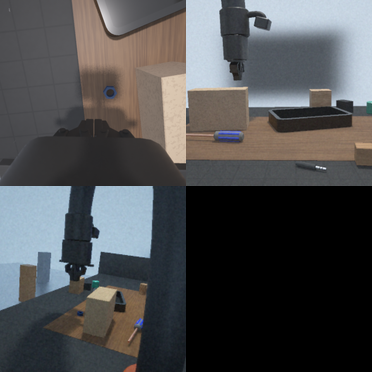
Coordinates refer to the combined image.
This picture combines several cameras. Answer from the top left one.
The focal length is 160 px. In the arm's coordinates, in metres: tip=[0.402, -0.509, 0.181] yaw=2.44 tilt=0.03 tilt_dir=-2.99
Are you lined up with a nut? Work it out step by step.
Nut: at (111, 96)
Where the gripper would land: (93, 96)
Offset right in the picture ~ 0.024 m
Offset up in the picture ~ 0.002 m
Picture right, in the arm's axes = (cos(yaw), sin(yaw)) = (cos(2.44), sin(2.44)) = (-0.764, 0.645)
Picture up, in the arm's axes = (-sin(yaw), cos(yaw)) = (-0.645, -0.764)
Move = offset right * picture right + offset up * picture up = 0.024 * (-0.764, 0.645) + 0.002 * (-0.645, -0.764) = (-0.020, 0.014) m
Target = tip + move = (0.402, -0.509) + (-0.020, 0.014) = (0.382, -0.495) m
Length of the move = sqrt((-0.020)**2 + 0.014**2) = 0.024 m
Lined up (within 0.02 m)? 0.024 >= 0.02, so no
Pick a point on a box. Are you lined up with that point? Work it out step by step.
Box: at (180, 113)
Where the gripper would land: (93, 96)
Offset right in the picture ~ 0.076 m
Offset up in the picture ~ 0.009 m, ignoring height (the point only appears below the landing spot because of the viewpoint)
Picture right, in the arm's axes = (cos(yaw), sin(yaw)) = (cos(2.44), sin(2.44)) = (-0.764, 0.645)
Picture up, in the arm's axes = (-sin(yaw), cos(yaw)) = (-0.645, -0.764)
Move = offset right * picture right + offset up * picture up = 0.076 * (-0.764, 0.645) + 0.009 * (-0.645, -0.764) = (-0.064, 0.042) m
Target = tip + move = (0.402, -0.509) + (-0.064, 0.042) = (0.338, -0.467) m
Length of the move = sqrt((-0.064)**2 + 0.042**2) = 0.077 m
Lined up (within 0.02 m)? 0.077 >= 0.02, so no
